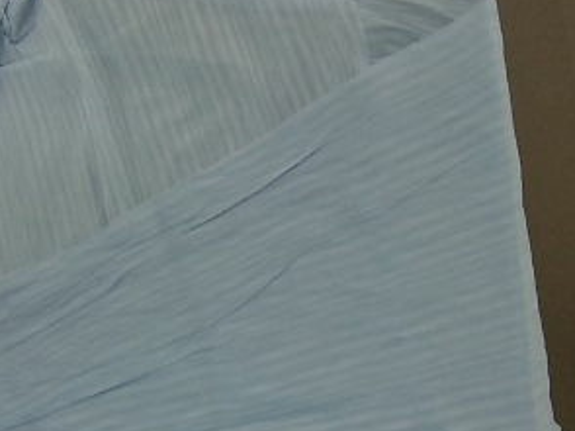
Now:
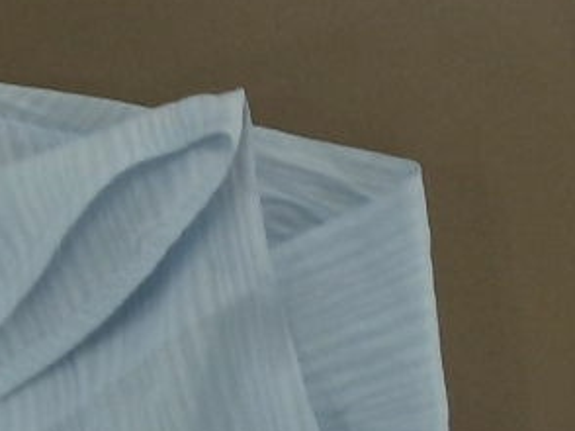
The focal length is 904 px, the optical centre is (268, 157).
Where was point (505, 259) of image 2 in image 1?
[562, 58]
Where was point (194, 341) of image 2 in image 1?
[333, 134]
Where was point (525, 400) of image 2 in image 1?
out of view
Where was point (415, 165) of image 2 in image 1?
out of view
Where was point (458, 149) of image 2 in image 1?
out of view
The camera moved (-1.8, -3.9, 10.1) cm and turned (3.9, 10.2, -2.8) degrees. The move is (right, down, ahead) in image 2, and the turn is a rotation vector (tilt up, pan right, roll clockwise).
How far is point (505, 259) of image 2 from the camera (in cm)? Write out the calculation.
Match in image 1: (562, 58)
Lens distortion: small
With the camera's turn undone = (562, 58) rotated by (-3.9, -10.2, 2.8) degrees = (394, 133)
Parallax in y = 133 - 259 = -126 px
Pixels from centre = 133 - 157 = -24 px
Depth = (focal length × move down - pixels from centre × move ahead) / parallax = (904 × (-3.9) - (-24) × 10.1) / (-126) = (-3525.6 - (-242.4)) / (-126) = -3283.2 / (-126) = 26.1 cm
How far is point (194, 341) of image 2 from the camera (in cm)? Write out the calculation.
Match in image 1: (333, 134)
Lens distortion: small
With the camera's turn undone = (333, 134) rotated by (-3.9, -10.2, 2.8) degrees = (171, 195)
Parallax in y = 195 - 341 = -146 px
Pixels from centre = 195 - 157 = 38 px
Depth = (focal length × move down - pixels from centre × move ahead) / parallax = (904 × (-3.9) - 38 × 10.1) / (-146) = (-3525.6 - 383.8) / (-146) = -3909.4 / (-146) = 26.8 cm
